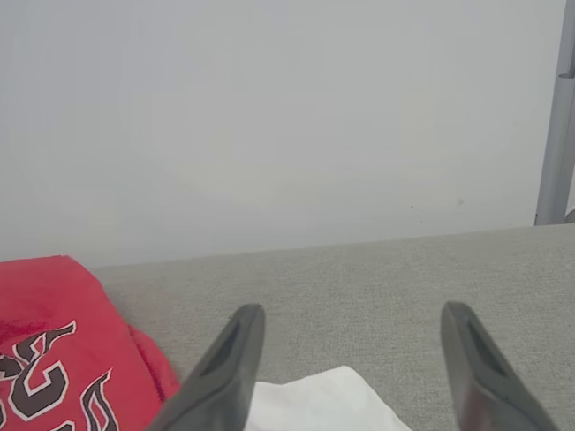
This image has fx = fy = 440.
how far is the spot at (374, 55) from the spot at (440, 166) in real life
I get 0.16 m.
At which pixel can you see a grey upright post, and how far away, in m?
(569, 101), 0.56 m
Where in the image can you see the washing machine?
No washing machine in view, so I can't say.
